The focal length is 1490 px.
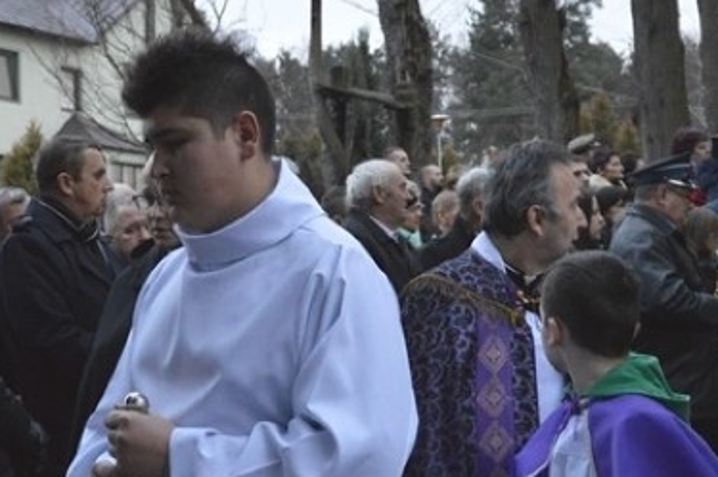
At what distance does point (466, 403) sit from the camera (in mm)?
4116

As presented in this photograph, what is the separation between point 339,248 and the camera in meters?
2.90

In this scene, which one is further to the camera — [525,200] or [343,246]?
[525,200]

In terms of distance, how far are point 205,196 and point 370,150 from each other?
10554 mm

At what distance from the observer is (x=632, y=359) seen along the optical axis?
12.9ft

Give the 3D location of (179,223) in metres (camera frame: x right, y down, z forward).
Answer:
(-0.36, -0.03, 2.99)

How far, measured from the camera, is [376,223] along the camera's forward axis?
278 inches

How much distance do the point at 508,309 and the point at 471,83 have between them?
56.5 meters

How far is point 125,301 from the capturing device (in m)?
4.20

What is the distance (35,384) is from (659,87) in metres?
11.0

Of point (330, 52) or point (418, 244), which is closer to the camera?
point (418, 244)

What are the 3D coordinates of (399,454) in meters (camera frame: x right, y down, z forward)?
(0.08, 0.41, 2.84)

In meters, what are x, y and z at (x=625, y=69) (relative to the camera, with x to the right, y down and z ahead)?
(9.95, -6.29, 57.11)

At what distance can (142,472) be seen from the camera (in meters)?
2.70

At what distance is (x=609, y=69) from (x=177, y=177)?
195 feet

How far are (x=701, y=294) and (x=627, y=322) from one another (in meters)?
4.08

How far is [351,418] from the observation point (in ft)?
8.92

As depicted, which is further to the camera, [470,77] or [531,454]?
[470,77]

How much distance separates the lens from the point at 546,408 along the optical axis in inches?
166

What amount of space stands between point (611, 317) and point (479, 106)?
5664 cm

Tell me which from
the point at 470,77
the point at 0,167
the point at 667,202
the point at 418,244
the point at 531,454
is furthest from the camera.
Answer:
the point at 470,77

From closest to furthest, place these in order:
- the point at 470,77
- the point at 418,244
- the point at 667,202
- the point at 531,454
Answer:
the point at 531,454, the point at 667,202, the point at 418,244, the point at 470,77

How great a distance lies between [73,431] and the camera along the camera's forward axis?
4.51 m
